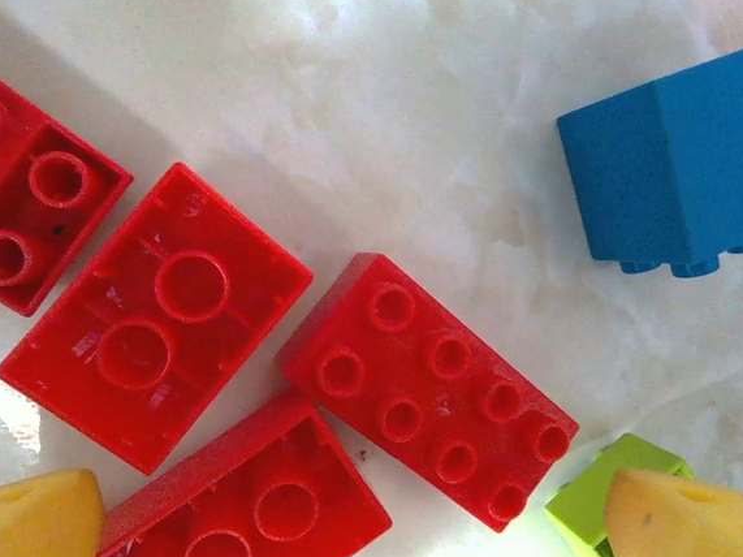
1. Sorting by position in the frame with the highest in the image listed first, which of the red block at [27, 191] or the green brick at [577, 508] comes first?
the red block
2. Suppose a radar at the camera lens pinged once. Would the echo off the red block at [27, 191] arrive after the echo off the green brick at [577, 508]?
no
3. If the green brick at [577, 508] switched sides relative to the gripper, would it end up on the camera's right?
no
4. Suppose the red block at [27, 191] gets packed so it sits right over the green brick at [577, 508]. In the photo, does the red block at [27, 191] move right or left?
right
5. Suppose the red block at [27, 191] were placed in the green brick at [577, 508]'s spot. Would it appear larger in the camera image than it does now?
no
